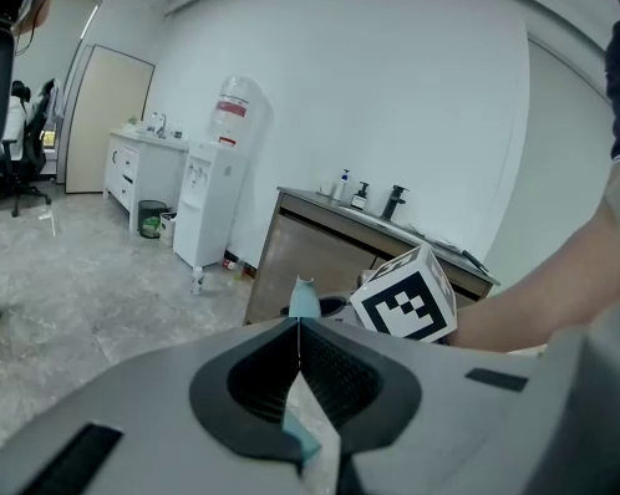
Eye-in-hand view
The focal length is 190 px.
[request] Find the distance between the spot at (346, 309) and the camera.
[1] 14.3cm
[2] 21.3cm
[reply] 2
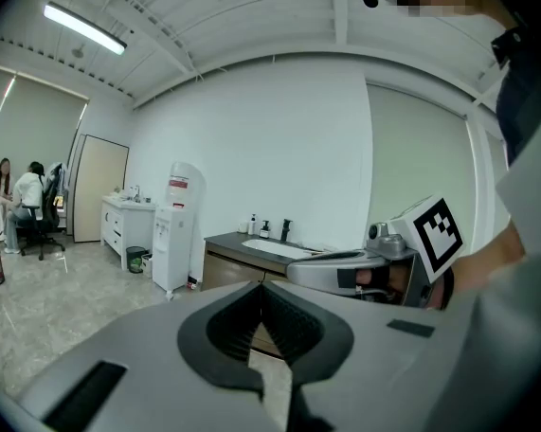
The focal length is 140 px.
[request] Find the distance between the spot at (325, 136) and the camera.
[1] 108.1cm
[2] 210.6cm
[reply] 1
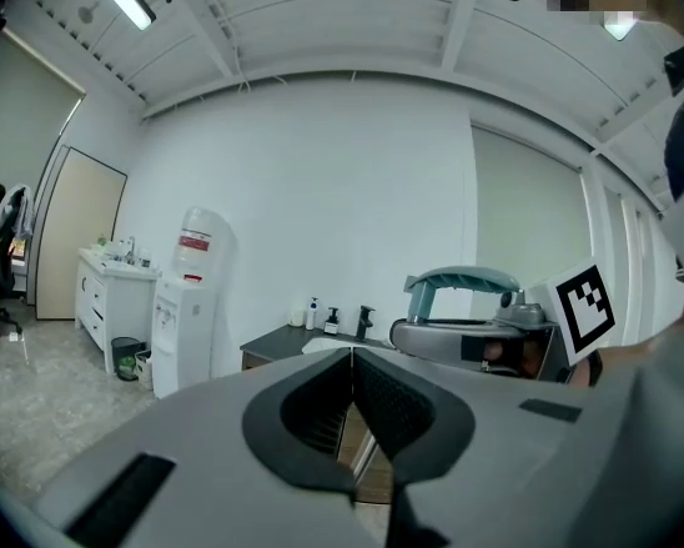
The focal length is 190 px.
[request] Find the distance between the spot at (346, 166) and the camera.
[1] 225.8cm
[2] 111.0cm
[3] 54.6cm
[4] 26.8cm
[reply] 2
